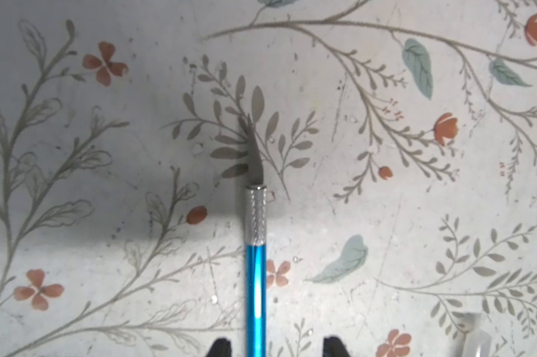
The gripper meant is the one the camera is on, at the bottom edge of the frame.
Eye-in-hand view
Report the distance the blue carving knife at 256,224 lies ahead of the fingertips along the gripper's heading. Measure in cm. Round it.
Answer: 4
